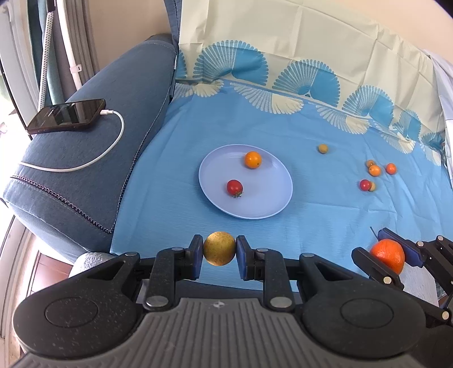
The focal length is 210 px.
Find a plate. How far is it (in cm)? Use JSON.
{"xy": [268, 184], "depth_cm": 44.4}
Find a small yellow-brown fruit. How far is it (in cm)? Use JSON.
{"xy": [219, 247], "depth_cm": 13.0}
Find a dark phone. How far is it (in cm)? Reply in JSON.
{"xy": [76, 115], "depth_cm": 28.1}
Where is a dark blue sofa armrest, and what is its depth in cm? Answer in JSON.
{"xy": [71, 210], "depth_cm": 22.9}
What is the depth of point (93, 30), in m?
0.638
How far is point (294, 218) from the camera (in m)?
0.405
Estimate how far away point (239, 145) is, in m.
0.480
